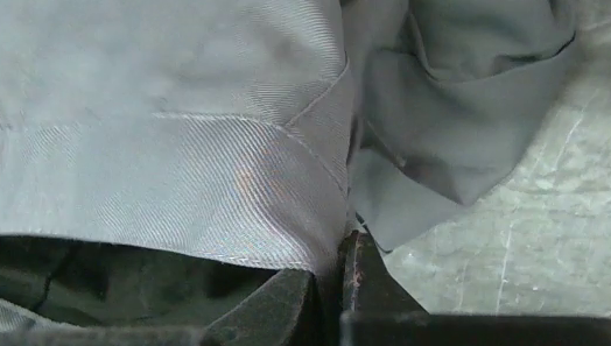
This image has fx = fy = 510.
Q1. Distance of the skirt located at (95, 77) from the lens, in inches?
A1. 7.2 in

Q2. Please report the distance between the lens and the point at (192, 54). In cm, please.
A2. 17.0 cm

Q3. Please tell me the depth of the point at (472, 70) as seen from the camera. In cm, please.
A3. 26.7 cm

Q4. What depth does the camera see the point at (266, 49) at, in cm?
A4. 16.3 cm

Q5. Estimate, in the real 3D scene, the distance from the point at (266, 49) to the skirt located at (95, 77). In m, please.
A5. 0.063 m

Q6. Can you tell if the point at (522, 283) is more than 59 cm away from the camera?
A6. no

